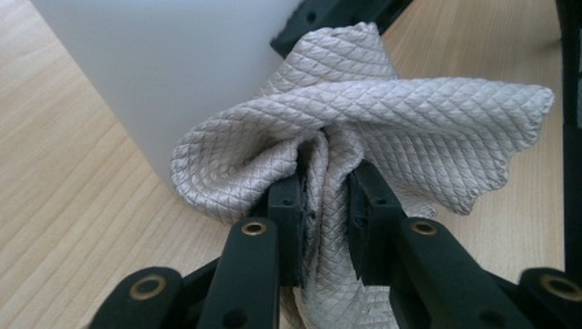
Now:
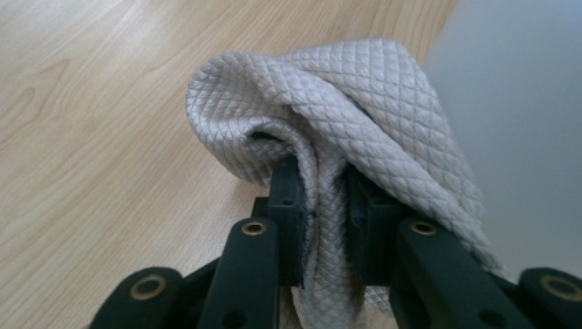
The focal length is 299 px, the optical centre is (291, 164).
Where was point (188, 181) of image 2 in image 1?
[33, 137]
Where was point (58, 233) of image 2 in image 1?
out of view
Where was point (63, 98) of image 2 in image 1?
out of view
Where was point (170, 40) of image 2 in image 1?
[49, 31]
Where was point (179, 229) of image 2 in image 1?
[13, 174]
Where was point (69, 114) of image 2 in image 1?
out of view
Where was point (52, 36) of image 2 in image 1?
out of view
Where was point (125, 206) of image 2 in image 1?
out of view
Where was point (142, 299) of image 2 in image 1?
on the gripper
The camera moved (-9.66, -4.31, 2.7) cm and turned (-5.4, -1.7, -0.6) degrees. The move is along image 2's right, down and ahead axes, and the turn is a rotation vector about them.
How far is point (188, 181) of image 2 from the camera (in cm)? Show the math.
Match in image 1: (33, 137)
Lens distortion: small
Corrected for the turn = (33, 137) rotated by (5.4, 1.7, 0.6) degrees = (45, 107)
Shift in x = 45 - 188 = -143 px
Pixels from centre = 45 - 291 = -246 px
Depth = (focal length × move right - pixels from centre × move ahead) / shift = (299 × (-9.66) - (-246) × 2.7) / (-143) = (-2888.34 - (-664.2)) / (-143) = -2224.14 / (-143) = 15.6 cm
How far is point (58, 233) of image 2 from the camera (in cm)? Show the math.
Match in image 1: out of view, so can't triangulate
Estimated depth ≈ 14.0 cm
